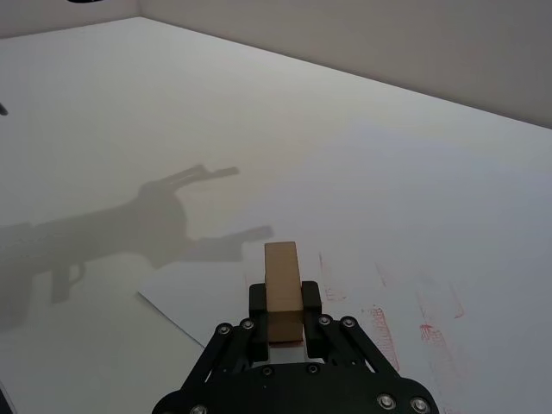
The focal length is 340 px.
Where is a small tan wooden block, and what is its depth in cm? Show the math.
Pixel: (282, 279)
Endpoints: (280, 243), (286, 341)
Size in pixels = √((286 − 280)² + (341 − 243)²) = 98 px
Actual size ≈ 4.9 cm
Distance = focal length × actual size / size in pixels = 340 × 4.9 / 98 = 17.0 cm
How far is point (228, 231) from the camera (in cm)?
24.9
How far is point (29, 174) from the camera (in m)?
0.31
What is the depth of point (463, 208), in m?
0.27
